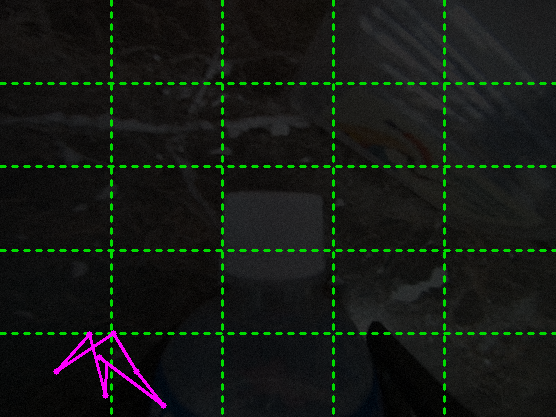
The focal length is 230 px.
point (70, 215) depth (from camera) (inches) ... 4
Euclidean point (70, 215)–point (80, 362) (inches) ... 2
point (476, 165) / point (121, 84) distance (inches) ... 5
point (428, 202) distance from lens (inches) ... 5
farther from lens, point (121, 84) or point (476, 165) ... point (121, 84)
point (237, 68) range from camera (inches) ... 4
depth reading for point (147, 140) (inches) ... 4
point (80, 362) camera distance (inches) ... 4
